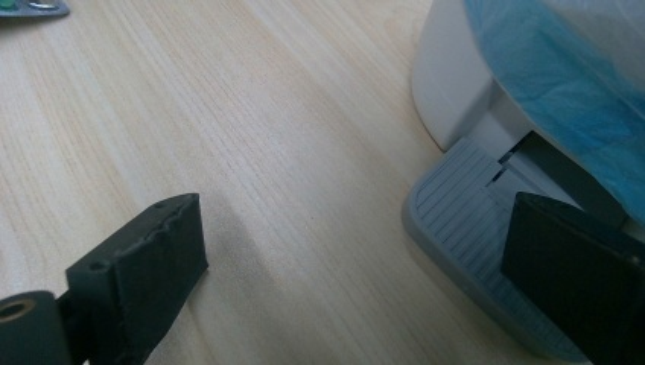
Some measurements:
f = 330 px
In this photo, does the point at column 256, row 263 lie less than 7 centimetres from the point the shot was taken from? no
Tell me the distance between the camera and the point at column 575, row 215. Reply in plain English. From the viewpoint of this photo, the point at column 575, row 215 is 7 centimetres away.
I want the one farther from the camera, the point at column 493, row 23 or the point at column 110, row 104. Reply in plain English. Of the point at column 493, row 23 and the point at column 110, row 104, the camera is farther from the point at column 110, row 104.
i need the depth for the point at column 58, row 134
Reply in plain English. The point at column 58, row 134 lies at roughly 11 centimetres from the camera.
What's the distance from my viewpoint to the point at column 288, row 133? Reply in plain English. The estimated depth of the point at column 288, row 133 from the camera is 13 centimetres.
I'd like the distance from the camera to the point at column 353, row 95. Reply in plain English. The depth of the point at column 353, row 95 is 14 centimetres.
